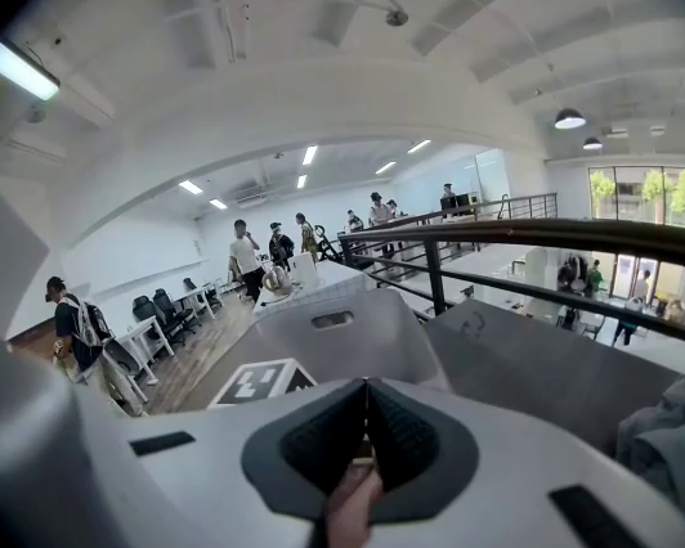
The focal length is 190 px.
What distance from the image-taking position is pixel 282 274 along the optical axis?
1.440 m

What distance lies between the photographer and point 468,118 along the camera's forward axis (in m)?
2.482

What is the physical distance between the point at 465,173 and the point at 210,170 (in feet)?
17.291

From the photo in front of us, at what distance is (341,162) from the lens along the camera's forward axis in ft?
18.448

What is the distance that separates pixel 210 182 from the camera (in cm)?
457.0

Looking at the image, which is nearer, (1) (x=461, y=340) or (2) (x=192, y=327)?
(1) (x=461, y=340)

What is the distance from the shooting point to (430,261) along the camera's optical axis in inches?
36.33

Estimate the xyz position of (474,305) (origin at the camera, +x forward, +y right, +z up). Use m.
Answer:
(0.609, 0.482, -0.115)

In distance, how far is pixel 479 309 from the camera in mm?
579

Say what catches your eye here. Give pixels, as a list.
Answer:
- black railing [574,239]

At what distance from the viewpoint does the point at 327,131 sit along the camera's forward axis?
1.997m

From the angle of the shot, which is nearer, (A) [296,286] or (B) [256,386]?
(B) [256,386]

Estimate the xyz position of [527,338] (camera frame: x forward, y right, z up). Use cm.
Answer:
(37.4, 50.0, -17.7)

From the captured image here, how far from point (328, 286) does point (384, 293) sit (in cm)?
102.3

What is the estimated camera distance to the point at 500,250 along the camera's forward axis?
324.1cm

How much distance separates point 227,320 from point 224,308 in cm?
113.7

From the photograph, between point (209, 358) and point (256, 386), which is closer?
point (256, 386)

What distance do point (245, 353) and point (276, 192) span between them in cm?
633.4
